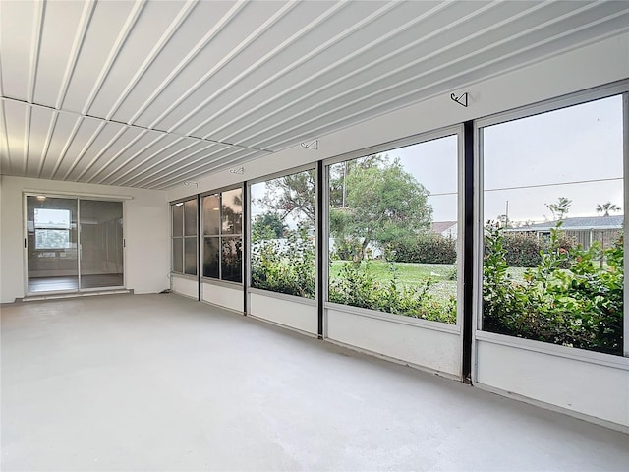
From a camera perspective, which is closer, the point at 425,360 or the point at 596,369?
the point at 596,369

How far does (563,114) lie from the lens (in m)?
2.79

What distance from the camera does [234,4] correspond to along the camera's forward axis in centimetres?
215

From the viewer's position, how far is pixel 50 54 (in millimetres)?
2717

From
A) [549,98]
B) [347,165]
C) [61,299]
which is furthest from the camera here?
[61,299]

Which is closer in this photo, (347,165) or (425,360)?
(425,360)

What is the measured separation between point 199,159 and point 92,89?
2.74 meters

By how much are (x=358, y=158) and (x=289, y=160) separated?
53.3 inches

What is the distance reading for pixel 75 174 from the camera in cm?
736

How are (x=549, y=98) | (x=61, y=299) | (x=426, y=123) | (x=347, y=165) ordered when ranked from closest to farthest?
(x=549, y=98)
(x=426, y=123)
(x=347, y=165)
(x=61, y=299)

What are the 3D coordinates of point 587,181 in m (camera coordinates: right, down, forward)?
(2.12, -0.42, 2.69)

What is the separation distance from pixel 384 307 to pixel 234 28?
3.16 m

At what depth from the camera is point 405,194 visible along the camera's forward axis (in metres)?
3.95

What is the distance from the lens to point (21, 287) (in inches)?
300

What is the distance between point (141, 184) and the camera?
28.2 ft

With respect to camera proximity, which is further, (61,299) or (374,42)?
(61,299)

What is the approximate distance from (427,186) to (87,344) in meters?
4.69

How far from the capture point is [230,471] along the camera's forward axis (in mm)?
2027

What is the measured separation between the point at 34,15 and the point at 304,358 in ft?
12.4

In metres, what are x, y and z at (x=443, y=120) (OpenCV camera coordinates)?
(1.29, -1.15, 3.44)

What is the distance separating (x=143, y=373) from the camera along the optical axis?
11.6ft

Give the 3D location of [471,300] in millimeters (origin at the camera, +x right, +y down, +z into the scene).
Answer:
(1470, 604, 3240)

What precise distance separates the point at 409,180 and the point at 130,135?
12.4 feet
